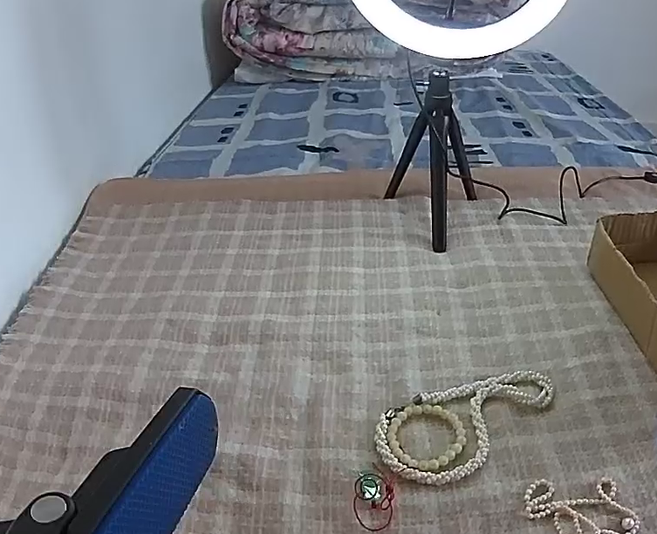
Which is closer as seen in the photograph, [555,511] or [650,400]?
[555,511]

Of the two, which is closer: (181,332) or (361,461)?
(361,461)

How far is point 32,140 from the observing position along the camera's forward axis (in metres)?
0.583

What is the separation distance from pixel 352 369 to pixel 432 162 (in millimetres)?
273

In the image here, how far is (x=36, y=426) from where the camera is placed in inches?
16.09

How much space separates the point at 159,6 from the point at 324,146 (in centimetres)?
44.6

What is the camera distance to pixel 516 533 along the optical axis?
0.310 m

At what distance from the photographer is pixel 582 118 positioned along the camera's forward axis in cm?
104.9

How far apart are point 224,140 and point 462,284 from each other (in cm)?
62.2

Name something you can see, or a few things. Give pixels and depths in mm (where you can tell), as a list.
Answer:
- long cream bead necklace (463,427)
- small red-corded pendant (372,492): 351 mm
- pink checked blanket (258,304): 537 mm
- short pearl bracelet (581,514)

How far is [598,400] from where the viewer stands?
391mm

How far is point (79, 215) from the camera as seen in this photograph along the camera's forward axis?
28.06 inches

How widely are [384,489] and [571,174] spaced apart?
0.595 metres

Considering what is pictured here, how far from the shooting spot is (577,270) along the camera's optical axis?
54.5 centimetres

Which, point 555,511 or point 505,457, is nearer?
point 555,511

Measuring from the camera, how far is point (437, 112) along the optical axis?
591 millimetres

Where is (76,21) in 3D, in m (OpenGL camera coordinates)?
(-0.371, 0.331, -0.642)

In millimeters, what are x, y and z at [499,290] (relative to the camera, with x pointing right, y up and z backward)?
(173, -24, -528)
